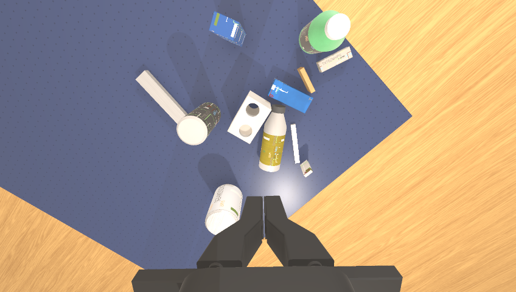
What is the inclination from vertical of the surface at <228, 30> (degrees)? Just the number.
90
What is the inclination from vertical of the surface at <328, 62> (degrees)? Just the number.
90
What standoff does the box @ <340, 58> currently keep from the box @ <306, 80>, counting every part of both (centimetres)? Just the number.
2.9
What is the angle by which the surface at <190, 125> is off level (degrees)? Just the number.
0
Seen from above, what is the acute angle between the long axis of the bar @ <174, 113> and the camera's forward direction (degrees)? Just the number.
41
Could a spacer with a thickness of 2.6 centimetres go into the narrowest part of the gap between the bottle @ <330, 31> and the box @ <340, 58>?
Nope.
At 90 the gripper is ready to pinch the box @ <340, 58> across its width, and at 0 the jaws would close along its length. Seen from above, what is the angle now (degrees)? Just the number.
25
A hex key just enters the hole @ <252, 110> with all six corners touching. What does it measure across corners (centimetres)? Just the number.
2.6
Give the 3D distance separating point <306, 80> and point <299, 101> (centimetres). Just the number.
4.5
